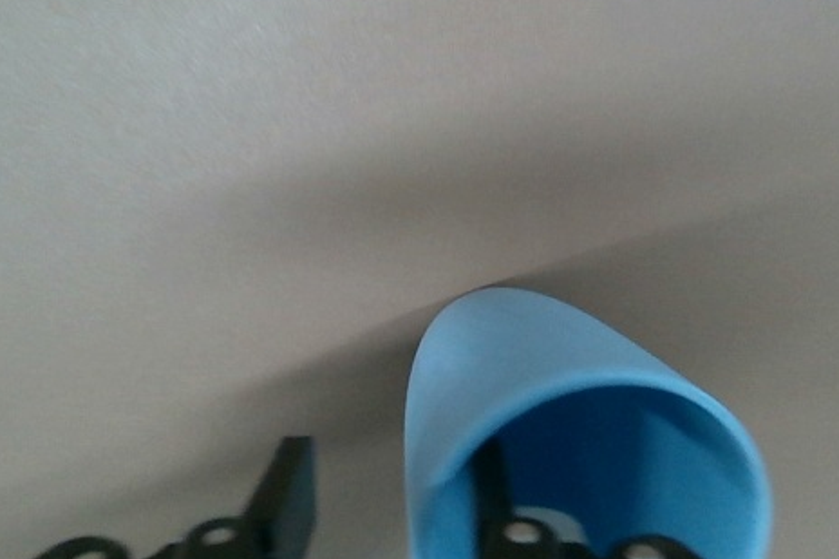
depth reading for the blue cup (mm): 204
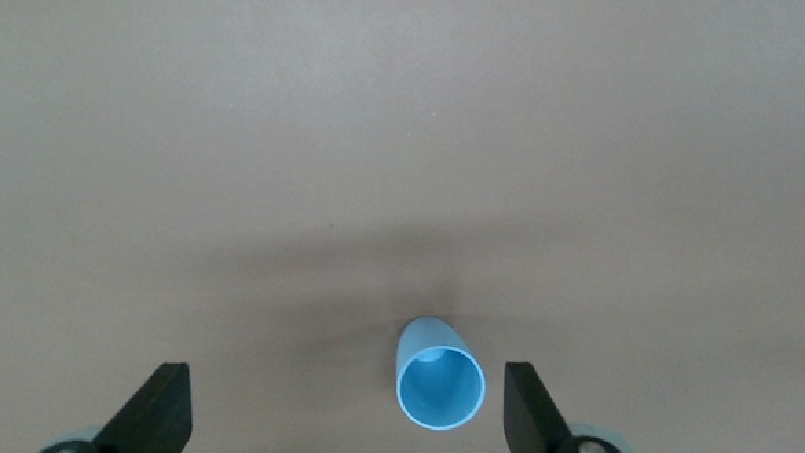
depth reading for the blue cup (mm): 537
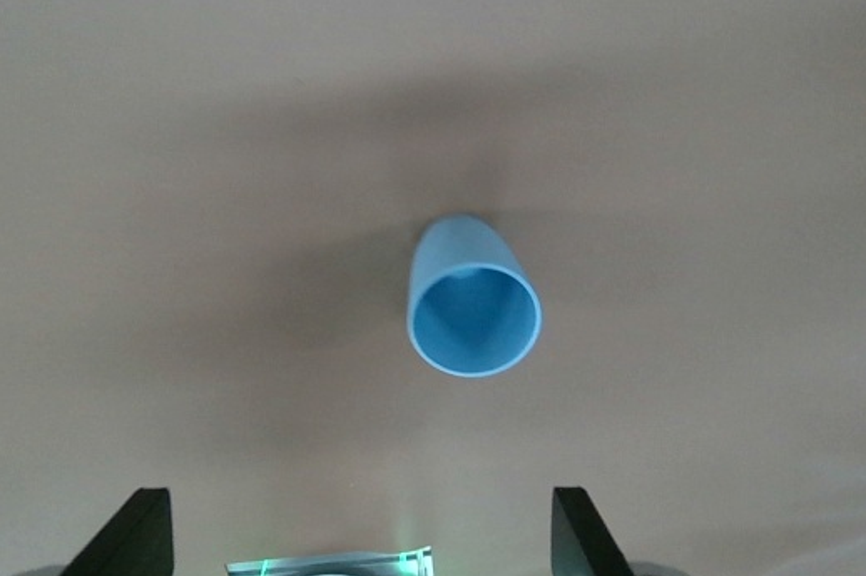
depth reading for the blue cup (mm): 455
